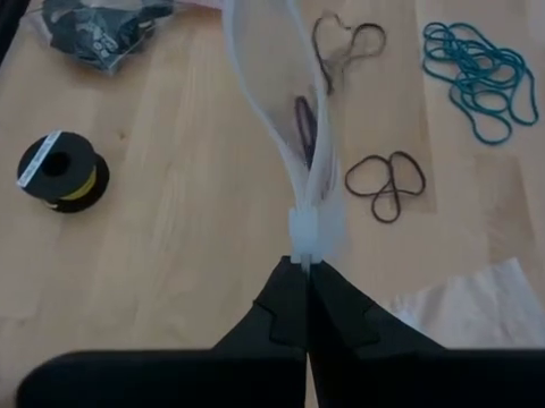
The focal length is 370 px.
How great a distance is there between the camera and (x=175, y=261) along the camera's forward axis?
0.32 metres

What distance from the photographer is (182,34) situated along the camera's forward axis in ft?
1.39

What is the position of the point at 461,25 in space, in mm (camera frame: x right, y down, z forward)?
(220, -208, 426)

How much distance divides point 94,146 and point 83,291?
145mm

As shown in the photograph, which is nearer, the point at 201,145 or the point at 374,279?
the point at 374,279

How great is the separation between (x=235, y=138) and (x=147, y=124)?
0.09 metres

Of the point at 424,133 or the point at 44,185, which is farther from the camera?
the point at 424,133

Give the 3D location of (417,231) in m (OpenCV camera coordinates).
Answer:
(0.130, 0.025, 0.330)

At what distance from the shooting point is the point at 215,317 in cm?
30.1

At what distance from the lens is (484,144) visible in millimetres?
365

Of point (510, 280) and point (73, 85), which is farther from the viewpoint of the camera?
point (73, 85)

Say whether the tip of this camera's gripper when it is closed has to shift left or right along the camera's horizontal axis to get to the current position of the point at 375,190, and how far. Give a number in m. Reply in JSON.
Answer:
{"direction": "right", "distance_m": 0.087}

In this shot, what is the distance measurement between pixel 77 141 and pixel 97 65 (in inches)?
4.29

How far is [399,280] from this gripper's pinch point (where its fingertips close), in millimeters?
230

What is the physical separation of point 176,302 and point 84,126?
0.21 metres

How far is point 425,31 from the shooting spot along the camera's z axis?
16.68 inches

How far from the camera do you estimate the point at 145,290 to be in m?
0.31

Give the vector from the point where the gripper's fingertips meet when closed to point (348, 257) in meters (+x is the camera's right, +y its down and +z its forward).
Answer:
(0.056, 0.027, 0.211)

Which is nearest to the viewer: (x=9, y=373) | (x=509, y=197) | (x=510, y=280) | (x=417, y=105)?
(x=9, y=373)

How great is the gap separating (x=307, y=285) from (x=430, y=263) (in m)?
0.27

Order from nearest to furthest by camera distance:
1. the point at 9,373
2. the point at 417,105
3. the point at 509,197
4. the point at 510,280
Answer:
the point at 9,373
the point at 510,280
the point at 509,197
the point at 417,105

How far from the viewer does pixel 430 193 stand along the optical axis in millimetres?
344

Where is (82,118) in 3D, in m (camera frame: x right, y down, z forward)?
(-0.198, -0.089, 0.380)

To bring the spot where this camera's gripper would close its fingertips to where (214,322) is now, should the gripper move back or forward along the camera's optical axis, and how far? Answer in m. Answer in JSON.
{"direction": "forward", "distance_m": 0.191}

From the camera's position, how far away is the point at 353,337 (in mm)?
62

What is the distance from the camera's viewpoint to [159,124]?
0.38m

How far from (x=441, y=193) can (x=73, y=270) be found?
340 millimetres
